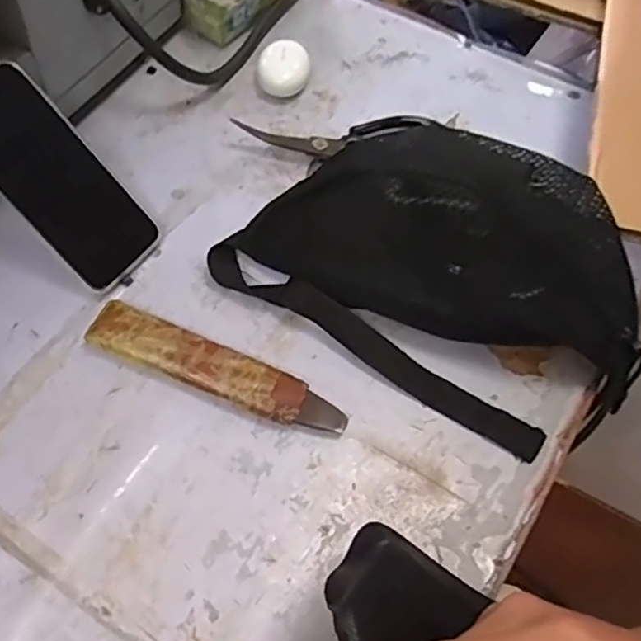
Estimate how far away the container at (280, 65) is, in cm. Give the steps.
Edge pixels: (283, 39), (283, 99)
Real size ~ 5.4 cm
Apparent size = 99 - 39 = 60 px
Focal length ~ 630 px
Depth = focal length * real size / apparent size = 630 * 5.4 / 60 = 56.7 cm
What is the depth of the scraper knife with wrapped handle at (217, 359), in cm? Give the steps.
Edge pixels: (95, 318), (346, 424)
Real size ~ 19.0 cm
Apparent size = sqrt((346 - 95)**2 + (424 - 318)**2) = 272 px
Depth = focal length * real size / apparent size = 630 * 19.0 / 272 = 44.0 cm
